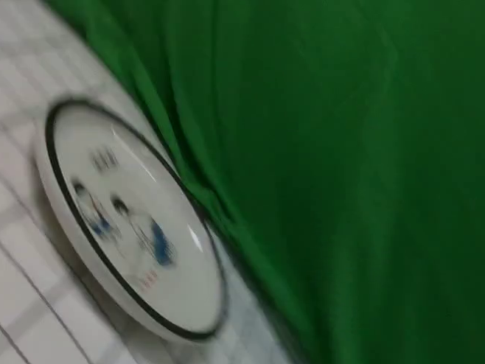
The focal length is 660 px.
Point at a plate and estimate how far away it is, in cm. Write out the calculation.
Location: (130, 219)
Edge pixels: (62, 100), (200, 341)
Size in the image = sqrt((200 - 62)^2 + (341 - 100)^2) = 278 px
Actual size ≈ 19.1 cm
Distance from the camera = focal length * actual size / size in the image = 660 * 19.1 / 278 = 45.3 cm
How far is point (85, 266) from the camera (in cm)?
39.8
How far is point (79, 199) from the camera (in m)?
0.430
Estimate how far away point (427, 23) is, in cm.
58.3
